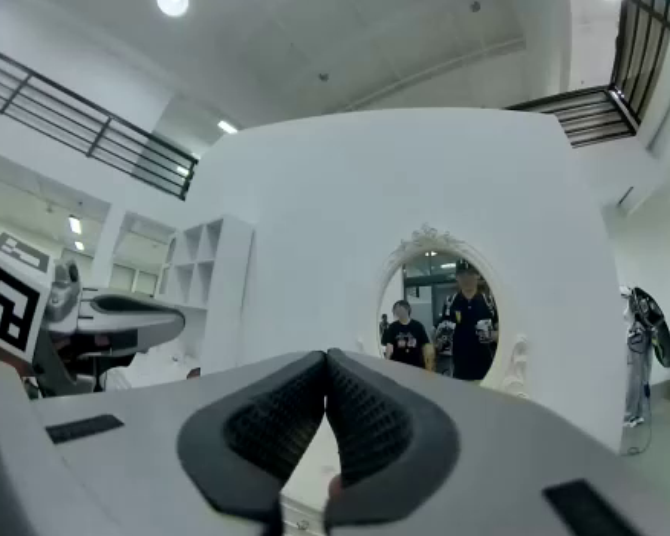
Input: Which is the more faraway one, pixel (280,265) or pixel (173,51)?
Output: pixel (173,51)
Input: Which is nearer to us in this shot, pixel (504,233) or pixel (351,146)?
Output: pixel (504,233)
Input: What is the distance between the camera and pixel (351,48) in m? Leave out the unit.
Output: 3.17
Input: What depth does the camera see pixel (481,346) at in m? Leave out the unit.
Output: 0.77
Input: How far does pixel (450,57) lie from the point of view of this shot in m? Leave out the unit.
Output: 3.13
